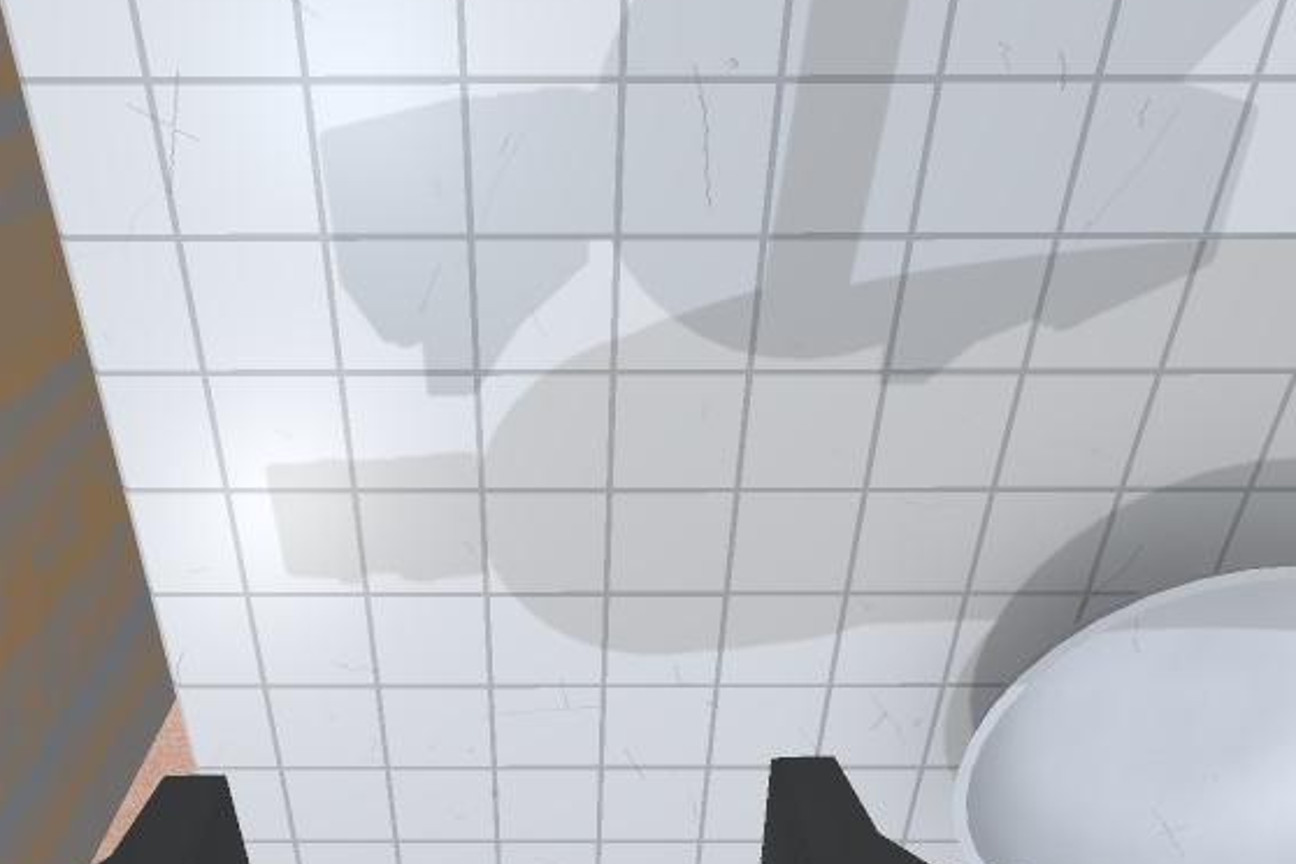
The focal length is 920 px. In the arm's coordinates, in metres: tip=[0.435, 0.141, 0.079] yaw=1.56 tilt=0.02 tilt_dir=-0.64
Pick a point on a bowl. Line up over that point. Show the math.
Bowl: pixel (1148, 758)
Going straight down, the gripper lands at: (519, 536)
Gap right in the image ≈ 0.149 m
Gap up in the image ≈ -0.065 m
Image right, in the arm's axes = (cos(yaw), sin(yaw)) = (cos(1.56), sin(1.56)) = (0.011, 1.000)
Image up, in the arm's axes = (-sin(yaw), cos(yaw)) = (-1.000, 0.011)
Move = gap right · image right + gap up · image up = 0.149 · (0.011, 1.000) + (-0.065) · (-1.000, 0.011) = (0.067, 0.148) m
Goal = tip + move = (0.435, 0.141) + (0.067, 0.148) = (0.502, 0.289) m
Length of the move = √(0.067² + 0.148²) = 0.162 m
Lined up already (within 0.02 m)? 0.162 ≥ 0.02, so no
